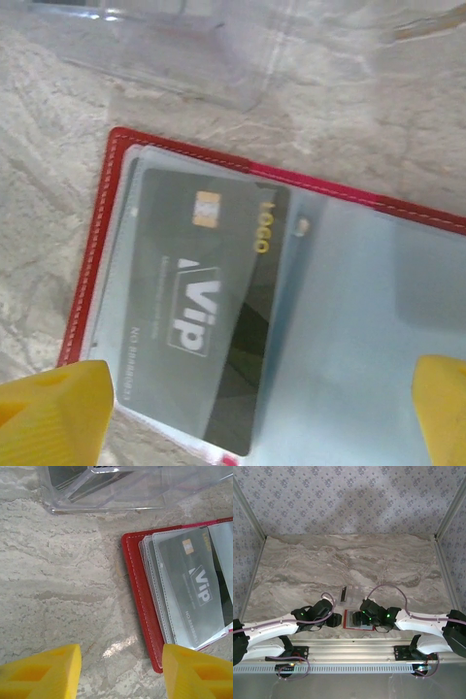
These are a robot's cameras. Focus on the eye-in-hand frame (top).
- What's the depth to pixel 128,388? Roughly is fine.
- The camera is 0.14 m from pixel 128,388.
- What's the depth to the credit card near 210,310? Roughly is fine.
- The camera is 0.12 m from the credit card near 210,310.
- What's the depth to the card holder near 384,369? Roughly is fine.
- The camera is 0.11 m from the card holder near 384,369.
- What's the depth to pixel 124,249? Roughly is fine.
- The camera is 0.14 m from pixel 124,249.
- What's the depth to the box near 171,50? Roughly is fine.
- The camera is 0.14 m from the box near 171,50.
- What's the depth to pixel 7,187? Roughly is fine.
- The camera is 0.18 m from pixel 7,187.
